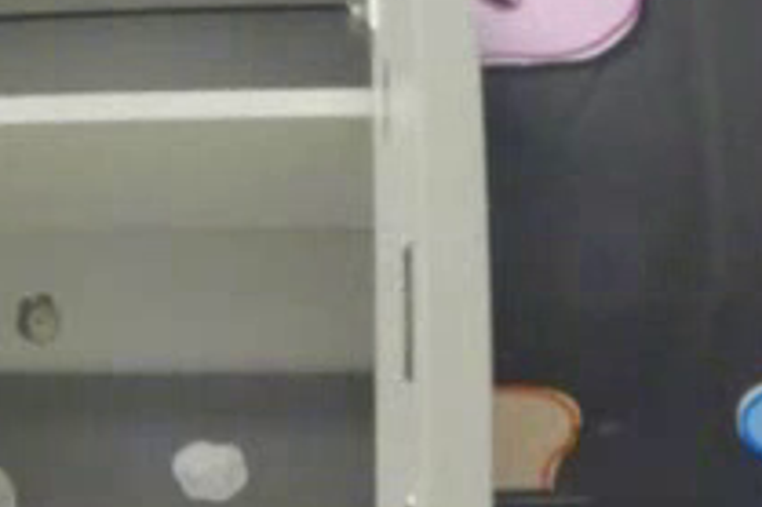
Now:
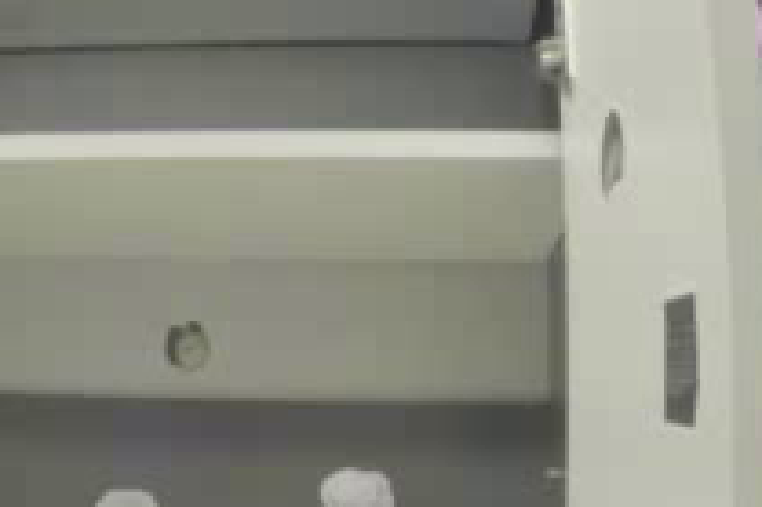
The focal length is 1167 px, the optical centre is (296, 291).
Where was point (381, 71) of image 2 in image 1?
[203, 34]
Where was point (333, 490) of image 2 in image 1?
[185, 464]
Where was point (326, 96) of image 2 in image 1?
[171, 65]
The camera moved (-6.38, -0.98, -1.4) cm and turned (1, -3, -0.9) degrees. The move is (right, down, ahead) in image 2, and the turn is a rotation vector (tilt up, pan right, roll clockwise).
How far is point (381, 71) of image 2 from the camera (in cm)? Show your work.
In image 1: (203, 34)
Lens distortion: too large to triangulate
Depth by eye ≈ 82.6 cm
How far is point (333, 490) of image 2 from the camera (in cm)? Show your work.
In image 1: (185, 464)
Lens distortion: too large to triangulate
Depth by eye ≈ 80.4 cm
